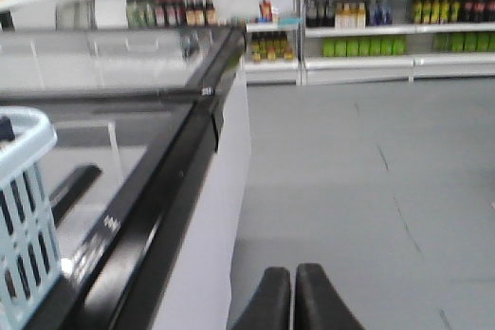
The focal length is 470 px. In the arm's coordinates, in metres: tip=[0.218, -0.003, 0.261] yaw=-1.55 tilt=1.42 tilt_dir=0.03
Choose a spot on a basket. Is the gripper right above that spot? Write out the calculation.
Basket: at (24, 210)
Going straight down, the gripper lands: below the picture
Gap right in the picture ≈ -0.201 m
Gap up in the picture ≈ 0.208 m
Picture right, in the arm's axes = (cos(yaw), sin(yaw)) = (cos(-1.55), sin(-1.55)) = (0.021, -1.000)
Picture up, in the arm's axes = (-sin(yaw), cos(yaw)) = (1.000, 0.021)
Move = gap right * picture right + gap up * picture up = -0.201 * (0.021, -1.000) + 0.208 * (1.000, 0.021) = (0.204, 0.205) m
Target = tip + move = (0.218, -0.003) + (0.204, 0.205) = (0.422, 0.202) m
Length of the move = sqrt(0.204^2 + 0.205^2) = 0.289 m
Lined up (within 0.02 m)? 0.289 >= 0.02, so no
